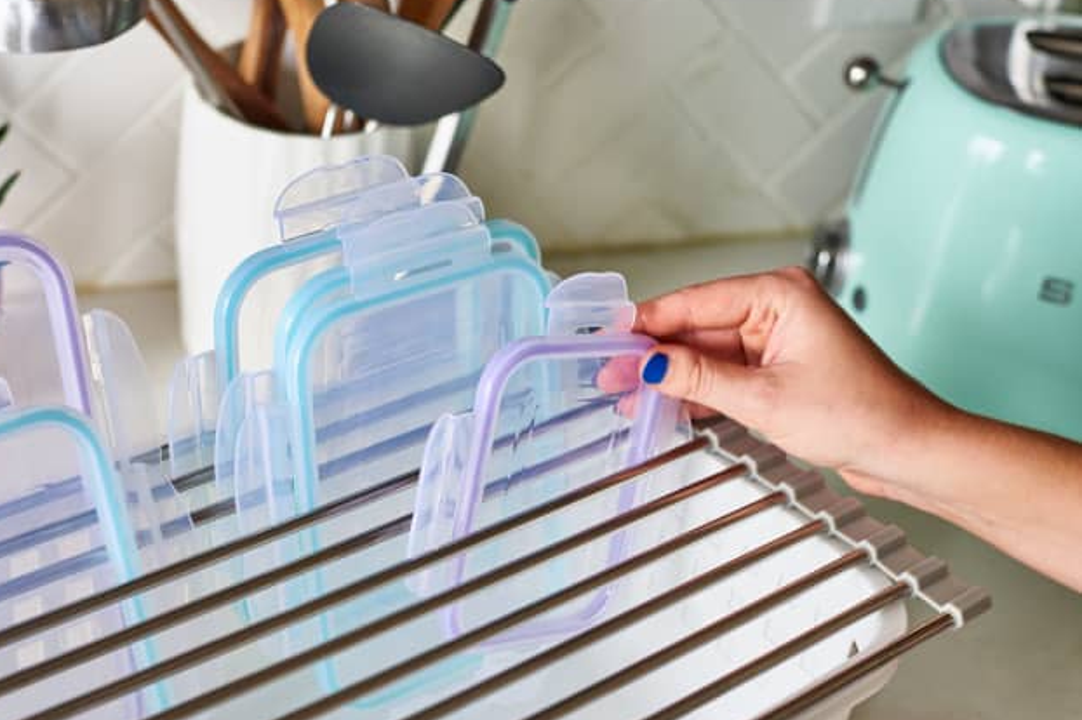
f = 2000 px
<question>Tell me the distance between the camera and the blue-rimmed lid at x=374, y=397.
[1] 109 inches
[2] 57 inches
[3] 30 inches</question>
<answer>3</answer>
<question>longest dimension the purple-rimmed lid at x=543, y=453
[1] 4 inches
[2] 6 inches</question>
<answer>2</answer>
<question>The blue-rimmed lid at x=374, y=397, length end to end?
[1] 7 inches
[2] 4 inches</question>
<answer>1</answer>
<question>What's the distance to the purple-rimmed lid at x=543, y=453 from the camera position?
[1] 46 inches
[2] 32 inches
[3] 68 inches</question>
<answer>2</answer>
